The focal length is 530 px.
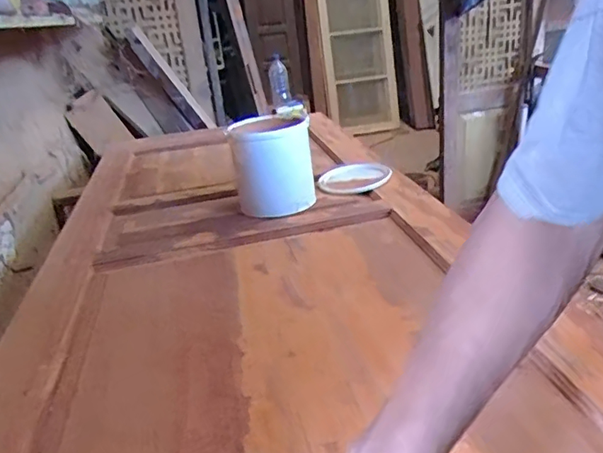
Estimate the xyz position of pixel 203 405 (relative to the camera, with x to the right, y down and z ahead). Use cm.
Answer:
(-12.0, 22.0, 64.9)

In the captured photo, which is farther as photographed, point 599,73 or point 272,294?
point 272,294

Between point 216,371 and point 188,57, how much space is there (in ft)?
7.618

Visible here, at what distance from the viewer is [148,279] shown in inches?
38.21

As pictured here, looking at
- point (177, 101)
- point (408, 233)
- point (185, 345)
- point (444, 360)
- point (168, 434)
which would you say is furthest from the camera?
point (177, 101)

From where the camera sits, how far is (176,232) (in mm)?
1208

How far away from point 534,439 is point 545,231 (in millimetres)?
295

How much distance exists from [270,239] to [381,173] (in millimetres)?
374

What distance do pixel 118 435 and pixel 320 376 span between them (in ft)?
0.824

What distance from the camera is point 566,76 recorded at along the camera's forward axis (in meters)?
0.306

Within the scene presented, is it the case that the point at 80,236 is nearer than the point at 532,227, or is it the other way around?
the point at 532,227

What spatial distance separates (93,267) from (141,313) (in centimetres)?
25.1

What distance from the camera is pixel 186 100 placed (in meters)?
2.631

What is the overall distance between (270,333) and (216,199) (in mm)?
664

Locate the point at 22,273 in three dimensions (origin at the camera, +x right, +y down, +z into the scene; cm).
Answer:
(-71.5, 12.1, 135.3)

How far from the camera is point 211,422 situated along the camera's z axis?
2.036 ft

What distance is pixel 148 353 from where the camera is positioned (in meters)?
0.754

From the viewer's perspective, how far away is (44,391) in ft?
2.326

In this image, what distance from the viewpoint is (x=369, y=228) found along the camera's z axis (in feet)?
3.598

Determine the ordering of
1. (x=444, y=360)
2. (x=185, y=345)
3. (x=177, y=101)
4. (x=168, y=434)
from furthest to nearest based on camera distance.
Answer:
(x=177, y=101)
(x=185, y=345)
(x=168, y=434)
(x=444, y=360)

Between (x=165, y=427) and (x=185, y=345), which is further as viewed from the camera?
(x=185, y=345)

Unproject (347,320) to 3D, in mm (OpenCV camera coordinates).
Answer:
(69, 142, 797)

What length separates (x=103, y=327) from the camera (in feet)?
2.727
